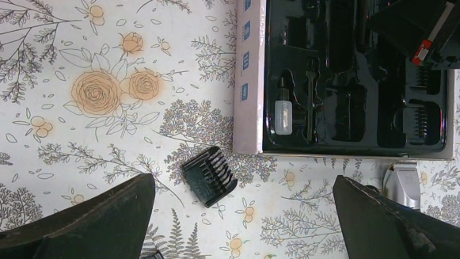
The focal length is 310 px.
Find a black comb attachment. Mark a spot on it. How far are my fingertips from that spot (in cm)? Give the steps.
Where the fingertips would meet: pixel (244, 183), depth ≈ 14.9 cm
Black comb attachment: pixel (208, 174), depth ≈ 30.3 cm
Forward = object depth - fingertip depth = 30.3 - 14.9 = 15.4 cm
Right of the fingertips ≈ -3.6 cm
Down from the fingertips ≈ 1.0 cm
Straight-line distance = √(forward² + right² + down²) = √(15.4² + (-3.6)² + 1.0²) = 15.8 cm
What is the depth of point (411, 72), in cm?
36.7
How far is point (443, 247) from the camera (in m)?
0.069
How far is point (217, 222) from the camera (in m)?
0.316
